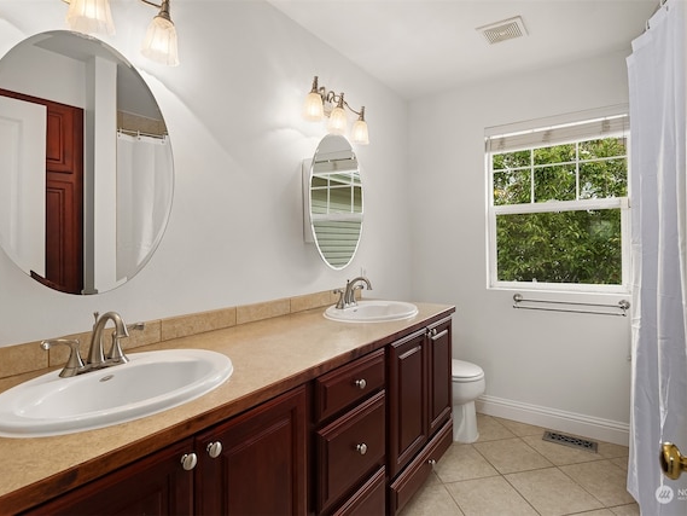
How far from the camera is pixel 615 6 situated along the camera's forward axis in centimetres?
195

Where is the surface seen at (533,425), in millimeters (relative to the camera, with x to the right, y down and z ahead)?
(1346, 1189, 2675)

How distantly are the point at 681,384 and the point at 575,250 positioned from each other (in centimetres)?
138

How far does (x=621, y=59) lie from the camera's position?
2.38 m

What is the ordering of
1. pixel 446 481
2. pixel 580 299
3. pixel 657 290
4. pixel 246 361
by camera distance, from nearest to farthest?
1. pixel 246 361
2. pixel 657 290
3. pixel 446 481
4. pixel 580 299

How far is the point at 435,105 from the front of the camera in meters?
3.08

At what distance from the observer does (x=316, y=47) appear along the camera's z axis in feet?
7.49

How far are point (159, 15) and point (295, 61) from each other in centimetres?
86

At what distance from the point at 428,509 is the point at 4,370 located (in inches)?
70.6

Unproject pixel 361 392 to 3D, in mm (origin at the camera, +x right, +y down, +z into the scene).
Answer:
(71, 505, 1449)

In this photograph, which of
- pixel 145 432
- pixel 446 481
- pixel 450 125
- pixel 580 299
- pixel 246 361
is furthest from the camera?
pixel 450 125

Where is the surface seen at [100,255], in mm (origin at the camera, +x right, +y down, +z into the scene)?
(-802, -7, 1312)

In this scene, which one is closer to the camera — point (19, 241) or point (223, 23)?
point (19, 241)

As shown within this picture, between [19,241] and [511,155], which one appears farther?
[511,155]

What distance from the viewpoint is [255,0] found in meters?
1.88

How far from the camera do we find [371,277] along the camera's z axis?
9.00ft

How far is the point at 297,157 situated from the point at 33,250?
128 centimetres

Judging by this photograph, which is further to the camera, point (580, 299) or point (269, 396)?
point (580, 299)

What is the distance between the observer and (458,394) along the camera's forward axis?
2.39m

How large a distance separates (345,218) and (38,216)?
1.55 m

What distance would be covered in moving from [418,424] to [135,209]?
5.09ft

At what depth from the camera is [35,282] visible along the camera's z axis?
1.18 m

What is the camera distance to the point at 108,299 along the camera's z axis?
1346 mm
